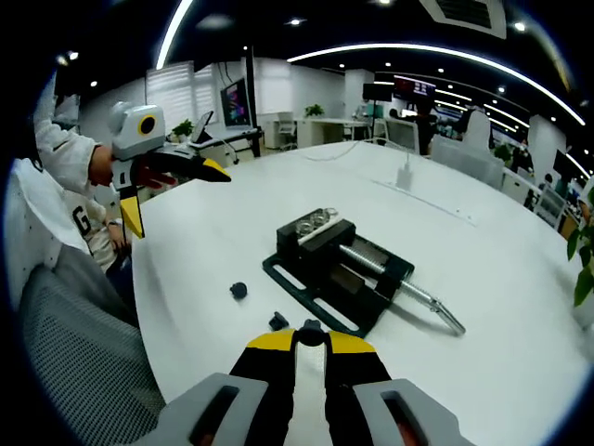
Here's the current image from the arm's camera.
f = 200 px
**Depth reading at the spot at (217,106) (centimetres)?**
340.2 cm

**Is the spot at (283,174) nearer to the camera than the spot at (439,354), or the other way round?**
the spot at (439,354)

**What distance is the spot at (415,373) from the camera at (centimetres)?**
12.8 cm

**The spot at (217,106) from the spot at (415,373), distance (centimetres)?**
496.3 cm

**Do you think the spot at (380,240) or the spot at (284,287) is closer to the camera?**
the spot at (284,287)

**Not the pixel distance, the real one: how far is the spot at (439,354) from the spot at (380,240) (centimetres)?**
19.0 cm

